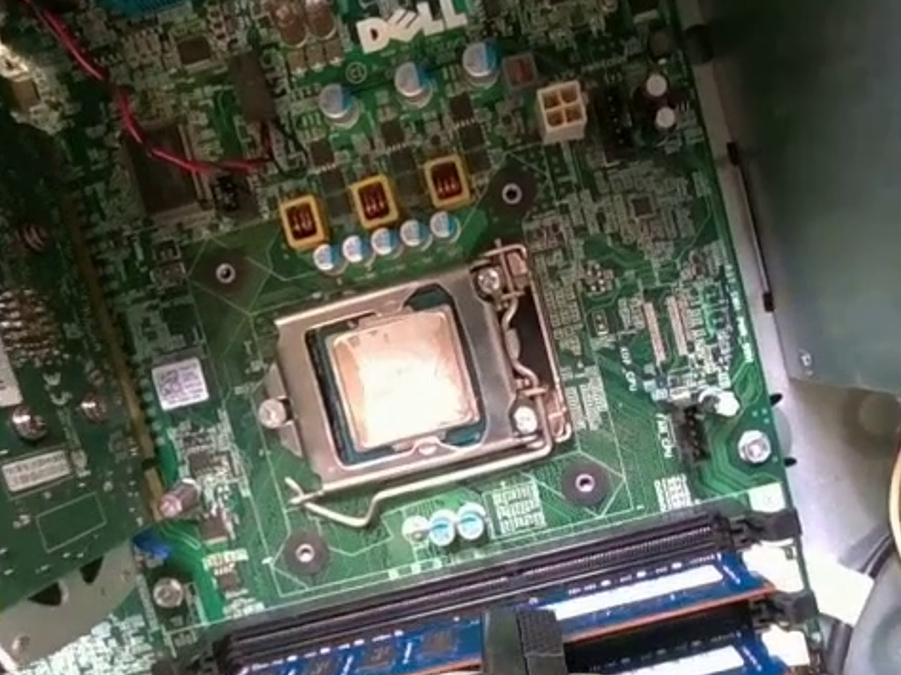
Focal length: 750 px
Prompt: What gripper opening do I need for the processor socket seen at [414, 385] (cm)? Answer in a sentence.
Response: Edge to edge, the processor socket seen at [414, 385] spans 5.1 centimetres.

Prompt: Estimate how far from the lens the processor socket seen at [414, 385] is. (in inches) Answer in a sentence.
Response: The camera is separated from the processor socket seen at [414, 385] by 7.3 inches.

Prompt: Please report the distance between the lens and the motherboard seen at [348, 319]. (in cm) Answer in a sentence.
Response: From the lens, the motherboard seen at [348, 319] is about 18.6 centimetres away.

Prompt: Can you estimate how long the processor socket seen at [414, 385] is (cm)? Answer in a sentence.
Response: Physically, the processor socket seen at [414, 385] is about 7.3 centimetres in length.

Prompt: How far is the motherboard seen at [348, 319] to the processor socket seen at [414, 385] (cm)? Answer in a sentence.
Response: The direct distance between the motherboard seen at [348, 319] and the processor socket seen at [414, 385] works out to 2.3 centimetres.

